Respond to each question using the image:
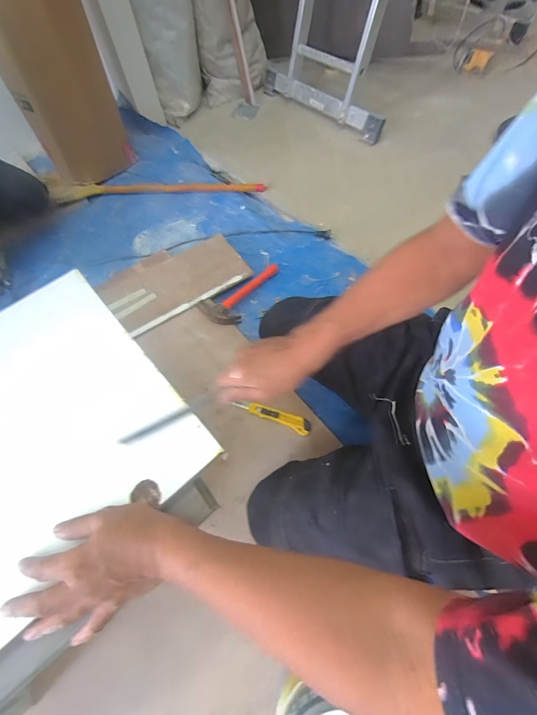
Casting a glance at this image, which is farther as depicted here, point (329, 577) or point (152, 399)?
point (152, 399)

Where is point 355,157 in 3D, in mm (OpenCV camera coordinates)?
(334, -786, 1182)

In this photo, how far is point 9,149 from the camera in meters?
1.257

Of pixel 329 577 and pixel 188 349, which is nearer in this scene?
pixel 329 577

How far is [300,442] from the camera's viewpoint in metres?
0.716

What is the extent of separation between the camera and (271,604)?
245 millimetres

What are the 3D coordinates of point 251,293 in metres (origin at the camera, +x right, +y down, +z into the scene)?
(-0.055, -0.198, 0.926)

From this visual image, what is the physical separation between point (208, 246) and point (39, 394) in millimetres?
666

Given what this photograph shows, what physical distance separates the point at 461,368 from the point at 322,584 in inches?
9.32

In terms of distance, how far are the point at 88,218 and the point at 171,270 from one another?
47.6 cm

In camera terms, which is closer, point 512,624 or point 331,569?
point 512,624

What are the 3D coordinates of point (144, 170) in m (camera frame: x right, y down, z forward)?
(-0.509, -0.764, 1.216)

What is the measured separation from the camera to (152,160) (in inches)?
48.30

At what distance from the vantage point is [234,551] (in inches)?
11.63

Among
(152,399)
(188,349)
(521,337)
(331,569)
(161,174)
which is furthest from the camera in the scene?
(161,174)

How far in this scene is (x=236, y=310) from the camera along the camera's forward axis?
2.962ft

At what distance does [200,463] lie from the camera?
15.04 inches

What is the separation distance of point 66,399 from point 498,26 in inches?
86.30

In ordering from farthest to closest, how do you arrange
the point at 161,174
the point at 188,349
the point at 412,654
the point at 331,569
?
1. the point at 161,174
2. the point at 188,349
3. the point at 331,569
4. the point at 412,654

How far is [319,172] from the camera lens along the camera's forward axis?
3.778 feet

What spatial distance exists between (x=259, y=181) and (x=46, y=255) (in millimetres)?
777

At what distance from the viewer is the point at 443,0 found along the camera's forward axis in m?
1.534

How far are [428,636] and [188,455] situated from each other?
0.902ft
